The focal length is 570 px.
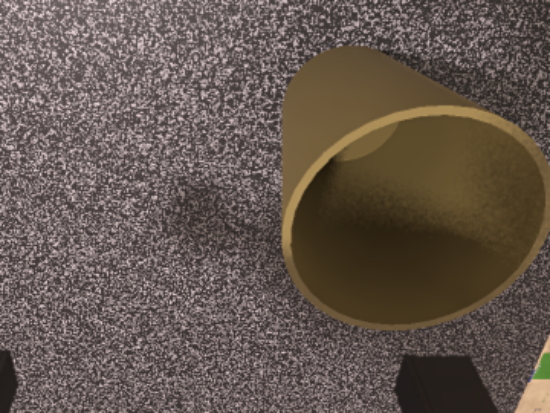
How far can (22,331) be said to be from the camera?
13.84 inches

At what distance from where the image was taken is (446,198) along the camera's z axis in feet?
0.838

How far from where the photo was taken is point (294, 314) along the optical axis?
36.6cm

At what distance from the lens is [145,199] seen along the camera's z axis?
31.2 centimetres

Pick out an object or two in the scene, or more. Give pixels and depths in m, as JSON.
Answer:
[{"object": "cup", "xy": [404, 193], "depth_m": 0.276}]
